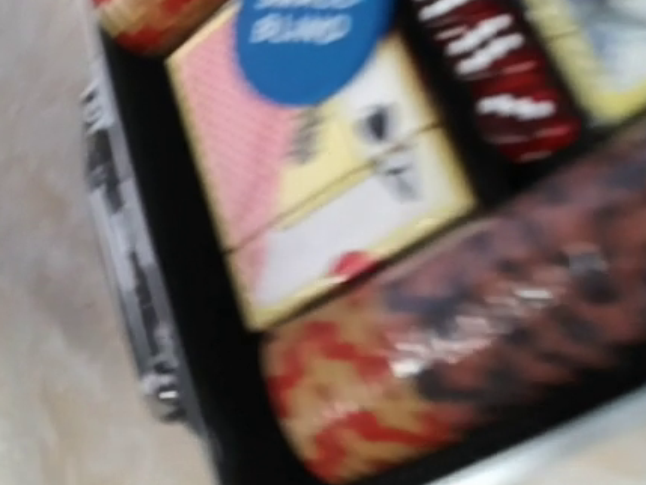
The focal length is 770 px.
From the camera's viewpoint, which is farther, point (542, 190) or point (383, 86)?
point (383, 86)

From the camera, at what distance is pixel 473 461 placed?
15.2 centimetres

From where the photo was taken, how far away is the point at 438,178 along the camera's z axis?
170 mm

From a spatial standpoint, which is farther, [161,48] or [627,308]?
[161,48]

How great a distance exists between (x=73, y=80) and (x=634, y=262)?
23.7 cm

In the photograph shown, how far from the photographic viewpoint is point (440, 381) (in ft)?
0.480

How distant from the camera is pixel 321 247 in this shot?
0.185m

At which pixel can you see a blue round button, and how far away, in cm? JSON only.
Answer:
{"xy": [312, 12], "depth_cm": 19.2}

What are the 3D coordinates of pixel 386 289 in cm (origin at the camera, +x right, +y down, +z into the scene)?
(1.3, 1.0, 15.8)

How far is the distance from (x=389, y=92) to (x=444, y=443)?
8.2 centimetres

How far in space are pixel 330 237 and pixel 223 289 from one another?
0.114 ft

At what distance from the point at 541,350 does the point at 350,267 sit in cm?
5.6

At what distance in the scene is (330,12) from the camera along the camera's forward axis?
189mm

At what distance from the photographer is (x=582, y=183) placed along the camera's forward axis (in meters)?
0.137

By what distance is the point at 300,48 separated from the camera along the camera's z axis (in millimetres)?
192

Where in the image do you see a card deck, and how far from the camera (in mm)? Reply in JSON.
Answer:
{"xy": [329, 164], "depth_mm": 187}

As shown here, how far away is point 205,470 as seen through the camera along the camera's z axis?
0.229m

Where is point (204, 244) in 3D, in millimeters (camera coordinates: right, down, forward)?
(-32, 1, 205)

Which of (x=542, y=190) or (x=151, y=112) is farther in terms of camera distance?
(x=151, y=112)
